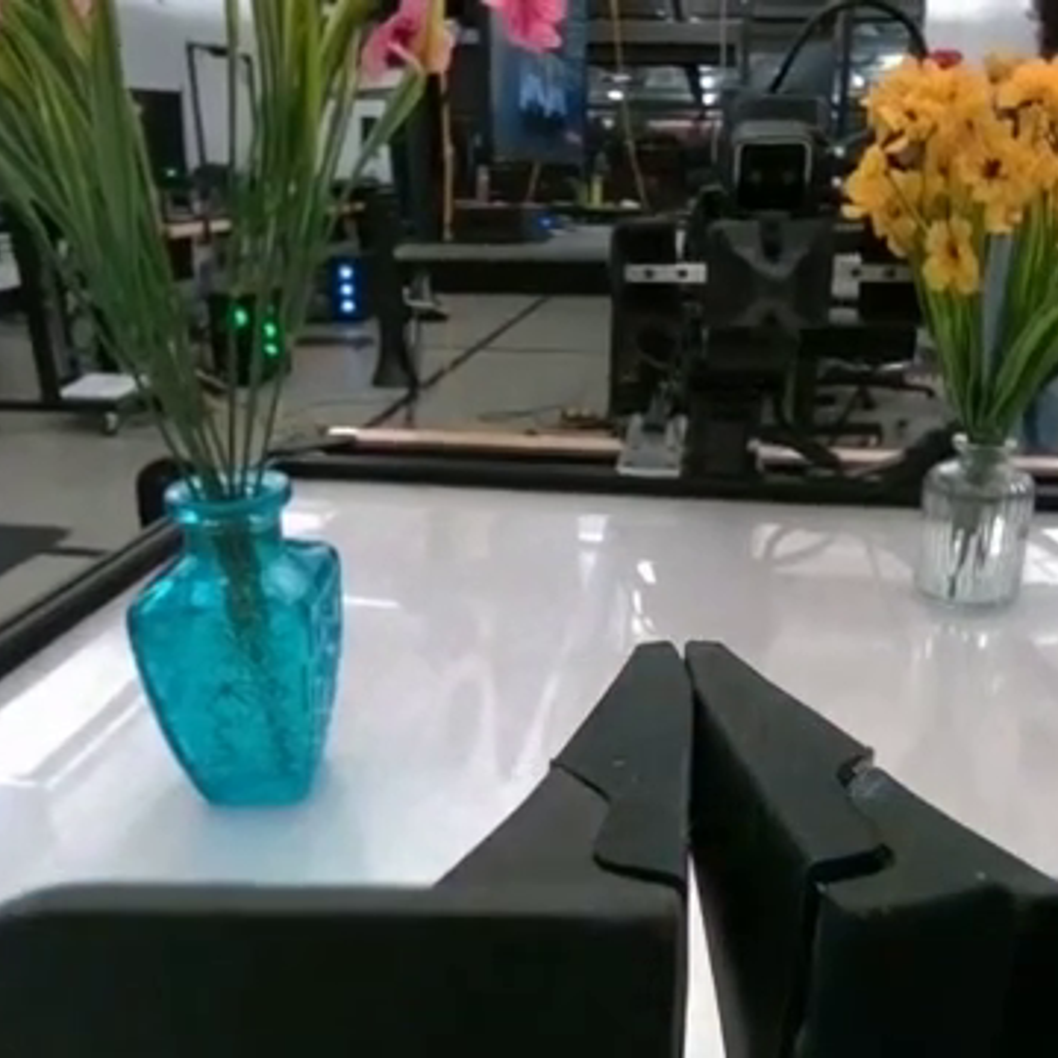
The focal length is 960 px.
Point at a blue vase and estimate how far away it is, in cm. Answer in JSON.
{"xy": [236, 618], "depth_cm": 36.0}
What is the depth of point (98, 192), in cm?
28.1
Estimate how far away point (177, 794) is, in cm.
38.9
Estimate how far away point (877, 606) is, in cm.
55.5
